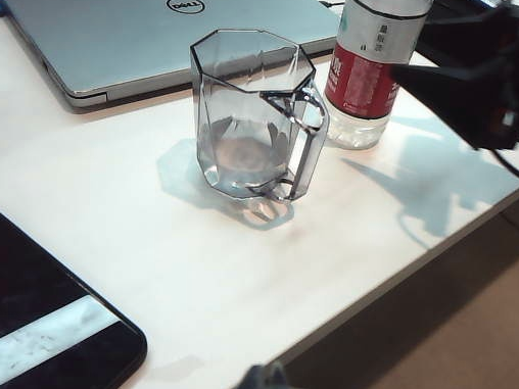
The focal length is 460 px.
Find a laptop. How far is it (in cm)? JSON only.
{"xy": [112, 31], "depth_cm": 44.7}
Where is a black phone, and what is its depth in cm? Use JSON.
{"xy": [55, 349], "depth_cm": 24.3}
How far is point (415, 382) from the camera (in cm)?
112.2
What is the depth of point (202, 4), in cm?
51.9
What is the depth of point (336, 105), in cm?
40.6
